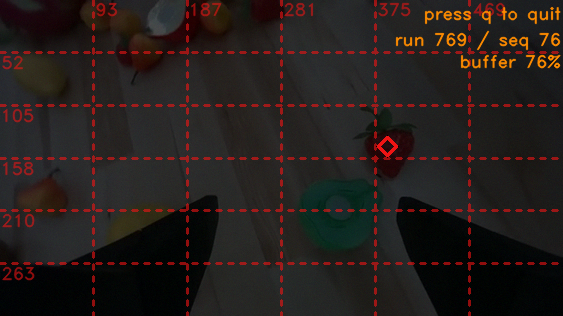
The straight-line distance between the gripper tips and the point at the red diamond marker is 11 cm.
